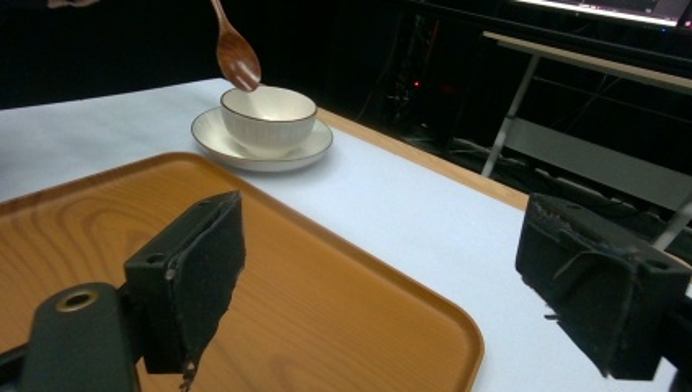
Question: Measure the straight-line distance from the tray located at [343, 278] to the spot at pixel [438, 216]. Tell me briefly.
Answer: About 0.163 metres apart.

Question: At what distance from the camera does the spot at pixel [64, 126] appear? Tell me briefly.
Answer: I'd estimate 0.443 metres.

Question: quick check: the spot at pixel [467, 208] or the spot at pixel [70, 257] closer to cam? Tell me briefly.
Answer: Closer: the spot at pixel [70, 257]

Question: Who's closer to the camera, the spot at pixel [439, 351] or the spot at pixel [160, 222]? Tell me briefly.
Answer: The spot at pixel [439, 351] is closer to the camera.

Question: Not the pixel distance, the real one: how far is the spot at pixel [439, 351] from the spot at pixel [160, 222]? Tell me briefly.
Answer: About 0.262 metres, straight-line.

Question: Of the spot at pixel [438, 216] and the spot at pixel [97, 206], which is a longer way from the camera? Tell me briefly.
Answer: That's the spot at pixel [438, 216].

